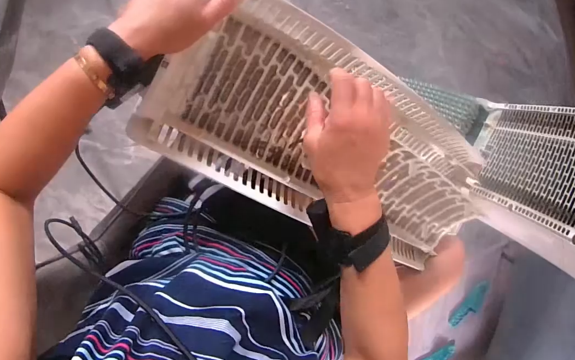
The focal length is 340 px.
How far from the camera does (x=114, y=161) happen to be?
926mm

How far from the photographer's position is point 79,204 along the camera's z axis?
3.043 feet

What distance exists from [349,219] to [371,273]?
5.9cm

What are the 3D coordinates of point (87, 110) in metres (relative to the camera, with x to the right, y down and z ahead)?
(-0.172, -0.059, 0.250)

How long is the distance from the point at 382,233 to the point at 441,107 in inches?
16.05

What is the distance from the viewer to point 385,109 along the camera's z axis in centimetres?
33.5

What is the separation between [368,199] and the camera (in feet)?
1.090

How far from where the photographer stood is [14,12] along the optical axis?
0.395 metres

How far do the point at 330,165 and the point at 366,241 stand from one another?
8.3cm

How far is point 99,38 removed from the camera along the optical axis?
9.39 inches

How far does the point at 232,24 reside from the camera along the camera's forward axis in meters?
0.354

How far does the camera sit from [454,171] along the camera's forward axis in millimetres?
540

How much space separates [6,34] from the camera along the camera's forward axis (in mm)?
389

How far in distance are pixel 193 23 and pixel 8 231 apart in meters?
0.237

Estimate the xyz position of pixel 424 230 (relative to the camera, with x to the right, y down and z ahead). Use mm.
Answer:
(226, 83, 507)

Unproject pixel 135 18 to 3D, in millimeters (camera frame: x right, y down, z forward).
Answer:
(-129, -144, 251)
